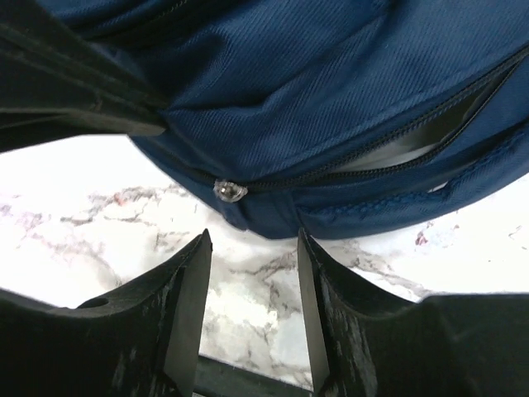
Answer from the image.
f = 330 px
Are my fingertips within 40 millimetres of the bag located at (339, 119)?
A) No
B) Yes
A)
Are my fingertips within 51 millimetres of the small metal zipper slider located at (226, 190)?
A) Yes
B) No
A)
